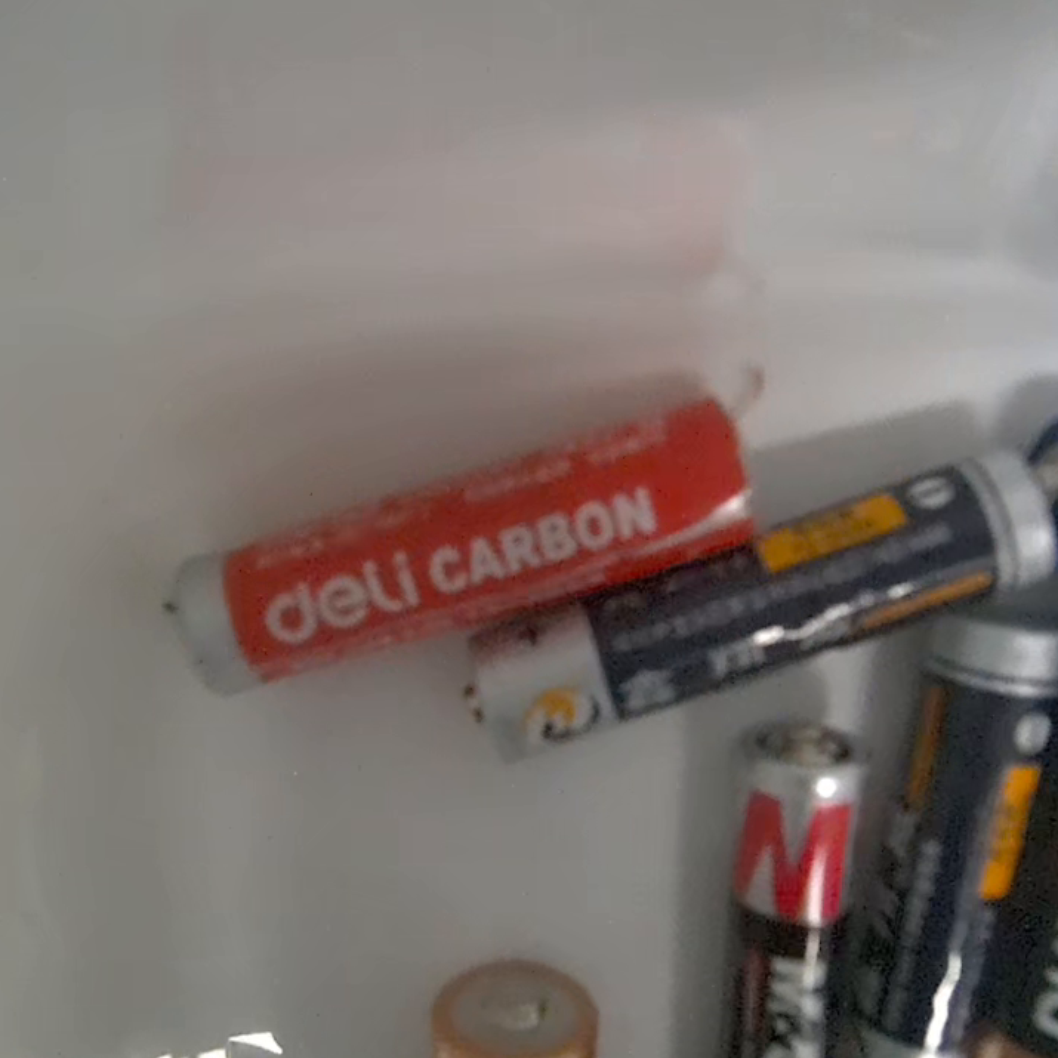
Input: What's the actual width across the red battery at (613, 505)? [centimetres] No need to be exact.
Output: 1
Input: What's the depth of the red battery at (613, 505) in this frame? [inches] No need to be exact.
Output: 3
